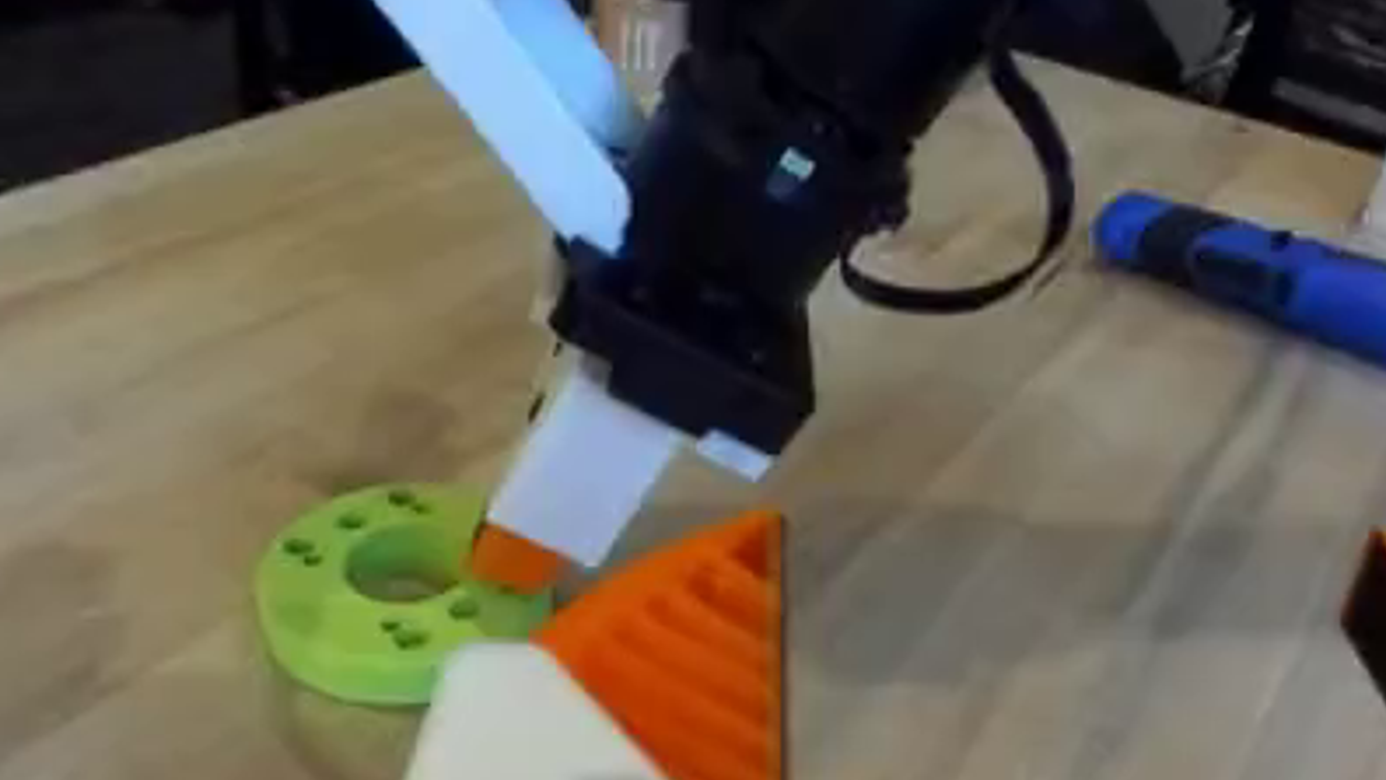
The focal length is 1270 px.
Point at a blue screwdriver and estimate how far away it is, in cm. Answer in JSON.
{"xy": [1384, 309], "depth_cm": 60.4}
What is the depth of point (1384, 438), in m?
0.57
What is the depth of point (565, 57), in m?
0.30
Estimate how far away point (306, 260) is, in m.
0.58
